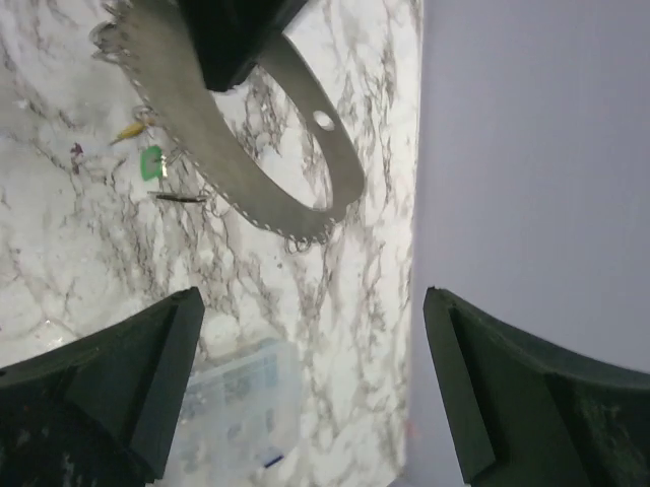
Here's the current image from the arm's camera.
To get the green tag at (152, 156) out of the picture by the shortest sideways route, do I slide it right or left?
left
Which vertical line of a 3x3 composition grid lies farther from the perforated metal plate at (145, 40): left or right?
right
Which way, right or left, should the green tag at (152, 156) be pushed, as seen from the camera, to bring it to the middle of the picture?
right
